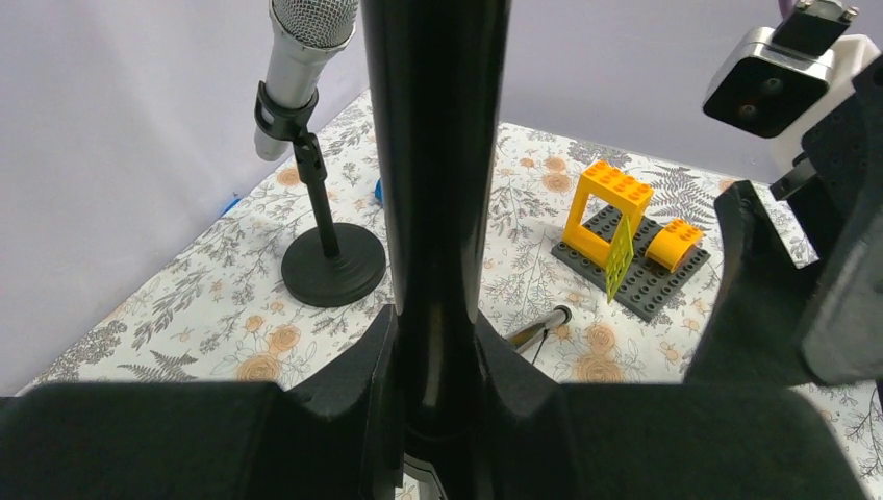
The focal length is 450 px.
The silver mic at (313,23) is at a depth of 9.7 in.
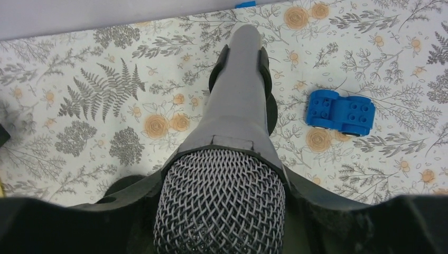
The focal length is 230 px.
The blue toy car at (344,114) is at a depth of 12.9 in.
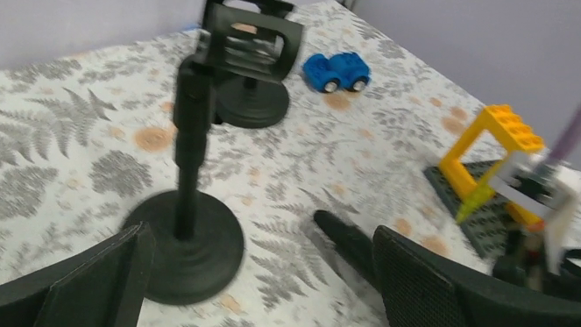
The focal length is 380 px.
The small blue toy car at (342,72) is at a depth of 21.0 in.
